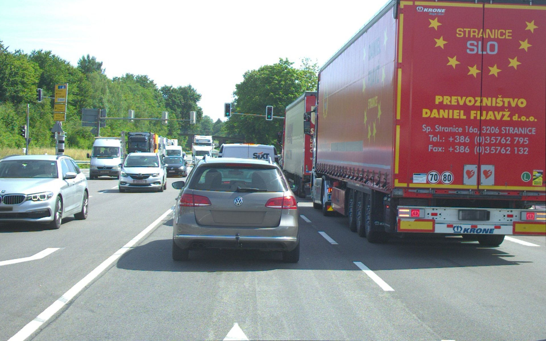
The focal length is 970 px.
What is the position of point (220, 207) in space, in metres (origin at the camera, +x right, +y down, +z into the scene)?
(-0.66, 0.53, 12.75)

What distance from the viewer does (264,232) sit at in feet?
41.6

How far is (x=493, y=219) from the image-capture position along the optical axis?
1475cm

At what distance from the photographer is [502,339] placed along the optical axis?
8.09 m

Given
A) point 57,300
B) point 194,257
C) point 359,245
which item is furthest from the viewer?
point 359,245

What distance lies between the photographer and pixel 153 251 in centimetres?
1485

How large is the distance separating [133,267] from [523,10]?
6.82 meters

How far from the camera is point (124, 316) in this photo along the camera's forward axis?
8.94 meters

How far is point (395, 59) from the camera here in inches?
598

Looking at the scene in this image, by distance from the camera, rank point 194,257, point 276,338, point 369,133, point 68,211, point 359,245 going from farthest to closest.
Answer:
point 68,211
point 369,133
point 359,245
point 194,257
point 276,338

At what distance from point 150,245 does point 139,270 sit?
125 inches

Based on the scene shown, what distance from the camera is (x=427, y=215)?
14813mm

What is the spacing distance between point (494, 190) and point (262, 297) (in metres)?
5.42

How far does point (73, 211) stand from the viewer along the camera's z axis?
66.2 feet

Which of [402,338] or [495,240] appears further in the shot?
[495,240]

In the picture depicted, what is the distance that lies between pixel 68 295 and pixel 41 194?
9.57 meters

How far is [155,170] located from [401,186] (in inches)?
1056

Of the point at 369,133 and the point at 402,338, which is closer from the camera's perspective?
the point at 402,338

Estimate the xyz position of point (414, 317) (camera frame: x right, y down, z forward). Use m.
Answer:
(1.36, 1.42, 9.20)

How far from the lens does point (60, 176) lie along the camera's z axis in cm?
2074

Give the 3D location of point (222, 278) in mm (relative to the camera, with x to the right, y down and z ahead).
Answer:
(-586, 1342, 11751)

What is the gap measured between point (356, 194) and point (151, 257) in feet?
25.2

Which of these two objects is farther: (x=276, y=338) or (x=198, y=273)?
(x=198, y=273)
